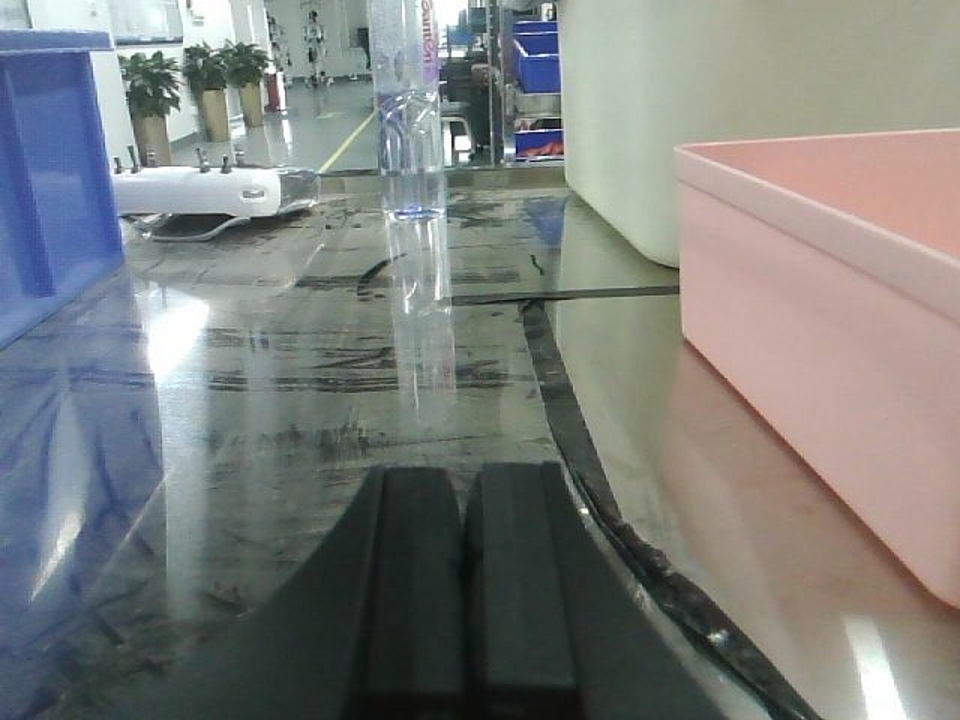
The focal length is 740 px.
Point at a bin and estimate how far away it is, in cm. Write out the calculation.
Position in the image: (62, 243)
Opposite edges: (61, 32), (61, 306)
Span in the image = 306 - 32 = 274 px
True span ~ 16.5 cm
Depth = focal length * true span / span in the image = 740 * 16.5 / 274 = 44.6 cm
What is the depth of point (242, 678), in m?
0.065
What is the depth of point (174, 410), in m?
0.349
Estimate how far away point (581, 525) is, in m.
0.092
